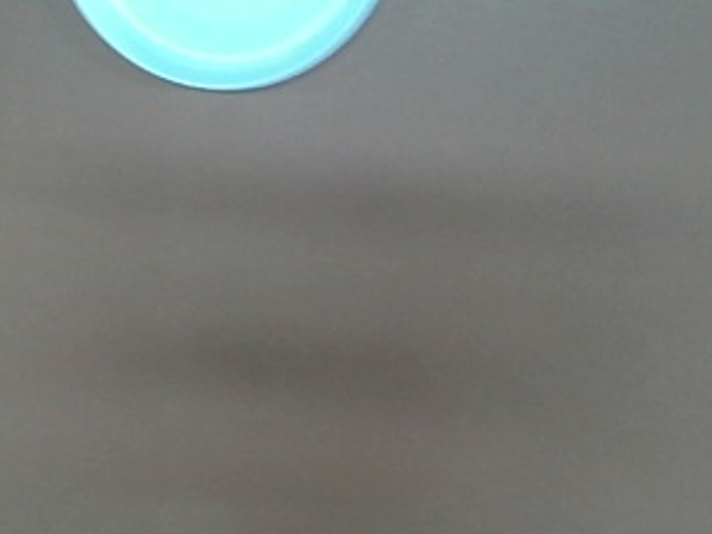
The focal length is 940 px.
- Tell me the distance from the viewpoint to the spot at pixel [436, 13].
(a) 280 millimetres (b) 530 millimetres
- (b) 530 millimetres
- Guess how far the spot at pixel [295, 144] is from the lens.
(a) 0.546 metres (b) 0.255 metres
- (a) 0.546 metres
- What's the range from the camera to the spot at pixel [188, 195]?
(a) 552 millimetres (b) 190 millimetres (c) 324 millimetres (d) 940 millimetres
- (a) 552 millimetres
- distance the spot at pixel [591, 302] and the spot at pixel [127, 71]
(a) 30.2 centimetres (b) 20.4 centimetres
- (a) 30.2 centimetres
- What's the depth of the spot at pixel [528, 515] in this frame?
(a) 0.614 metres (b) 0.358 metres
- (a) 0.614 metres
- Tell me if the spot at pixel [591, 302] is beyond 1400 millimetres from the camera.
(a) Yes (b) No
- (b) No
